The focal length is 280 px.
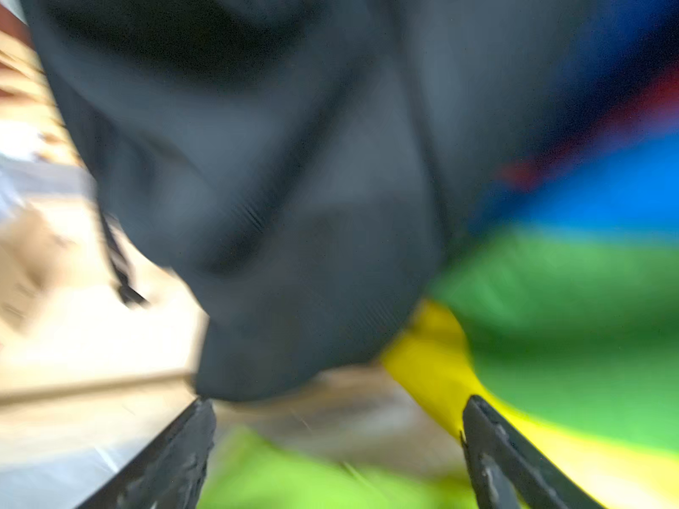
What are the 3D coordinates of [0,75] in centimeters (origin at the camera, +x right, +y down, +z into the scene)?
(-46.8, -23.1, 38.6)

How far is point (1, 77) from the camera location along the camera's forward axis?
0.388m

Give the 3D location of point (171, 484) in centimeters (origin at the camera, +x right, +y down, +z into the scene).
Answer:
(-4.4, 5.6, 7.5)

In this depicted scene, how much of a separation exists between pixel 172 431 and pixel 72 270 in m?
0.335

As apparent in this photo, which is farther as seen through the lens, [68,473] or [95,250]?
[95,250]

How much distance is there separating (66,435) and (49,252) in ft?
0.707

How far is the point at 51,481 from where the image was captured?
0.647ft

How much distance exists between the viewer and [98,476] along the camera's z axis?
0.668ft

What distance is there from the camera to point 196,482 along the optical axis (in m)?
0.084

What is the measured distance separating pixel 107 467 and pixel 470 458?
255 mm

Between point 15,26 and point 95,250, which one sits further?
point 15,26

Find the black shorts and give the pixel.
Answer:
[285,198]

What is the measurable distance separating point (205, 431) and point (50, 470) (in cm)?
21.7

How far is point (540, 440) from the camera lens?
0.343 ft

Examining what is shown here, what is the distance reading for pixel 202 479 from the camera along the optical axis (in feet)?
0.288

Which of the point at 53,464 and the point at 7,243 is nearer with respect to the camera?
the point at 53,464

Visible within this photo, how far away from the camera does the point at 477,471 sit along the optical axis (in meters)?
0.087

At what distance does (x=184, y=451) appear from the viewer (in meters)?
0.077
